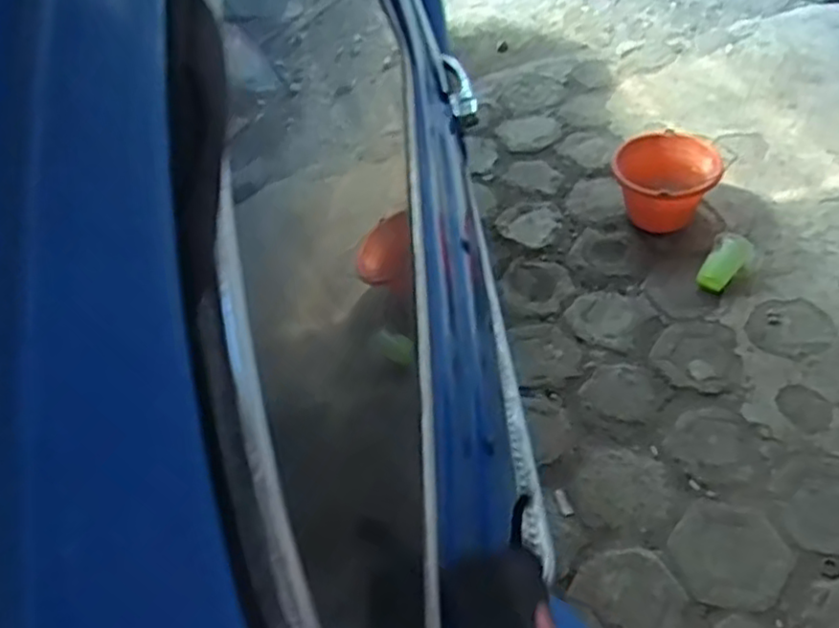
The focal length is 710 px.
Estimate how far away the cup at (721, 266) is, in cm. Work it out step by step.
Endpoints: (740, 235), (710, 292)
Actual size ~ 15.0 cm
Apparent size = sqrt((740 - 710)**2 + (292 - 235)**2) = 64 px
Depth = focal length * actual size / apparent size = 710 * 15.0 / 64 = 166.4 cm
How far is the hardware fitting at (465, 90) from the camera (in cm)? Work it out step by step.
Endpoints: (450, 55), (462, 117)
Actual size ~ 8.2 cm
Apparent size = sqrt((462 - 450)**2 + (117 - 55)**2) = 63 px
Depth = focal length * actual size / apparent size = 710 * 8.2 / 63 = 92.4 cm
